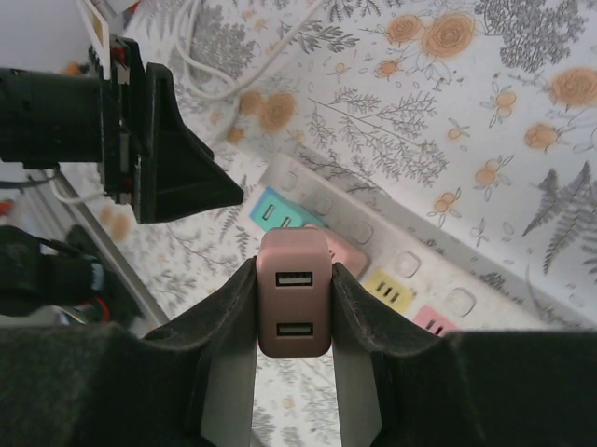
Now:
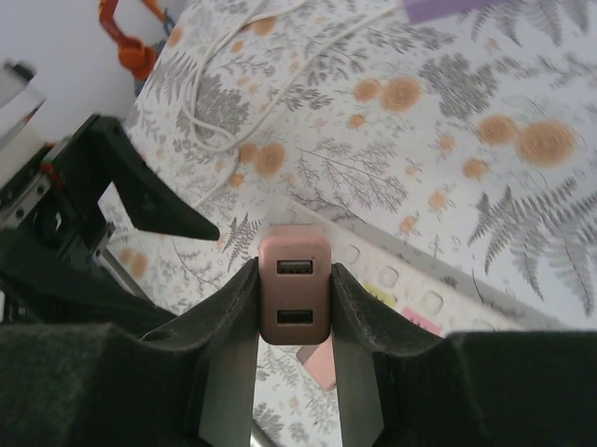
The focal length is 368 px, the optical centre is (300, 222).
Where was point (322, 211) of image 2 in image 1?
[336, 179]
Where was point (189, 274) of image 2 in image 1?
[176, 242]
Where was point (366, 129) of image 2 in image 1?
[399, 80]
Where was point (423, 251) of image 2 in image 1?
[462, 238]
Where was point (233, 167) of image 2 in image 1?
[232, 118]
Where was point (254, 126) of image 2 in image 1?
[259, 70]
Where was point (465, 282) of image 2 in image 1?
[515, 282]
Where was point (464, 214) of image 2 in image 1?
[521, 195]
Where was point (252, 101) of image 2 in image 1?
[258, 40]
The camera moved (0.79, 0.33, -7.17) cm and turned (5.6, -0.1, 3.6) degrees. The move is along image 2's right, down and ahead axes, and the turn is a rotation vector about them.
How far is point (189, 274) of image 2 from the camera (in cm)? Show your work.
Same point in image 1: (176, 242)
Lens distortion: small
With the camera's turn undone = (176, 242) rotated by (-5.6, 0.1, -3.6) degrees = (178, 286)
Parallax in y = 286 - 274 = 12 px
Pixels from centre = 286 - 222 = 64 px
Depth = (focal length × move down - pixels from centre × move ahead) / parallax = (368 × 0.33 - 64 × (-7.17)) / 12 = (121.44 - (-458.88)) / 12 = 580.32 / 12 = 48.4 cm
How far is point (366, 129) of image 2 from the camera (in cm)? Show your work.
Same point in image 1: (399, 80)
Lens distortion: small
With the camera's turn undone = (399, 80) rotated by (-5.6, 0.1, -3.6) degrees = (389, 114)
Parallax in x = 389 - 366 = 23 px
Pixels from centre = 389 - 300 = 89 px
Depth = (focal length × move right - pixels from centre × move ahead) / parallax = (368 × 0.79 - 89 × (-7.17)) / 23 = (290.72 - (-638.13)) / 23 = 928.85 / 23 = 40.4 cm
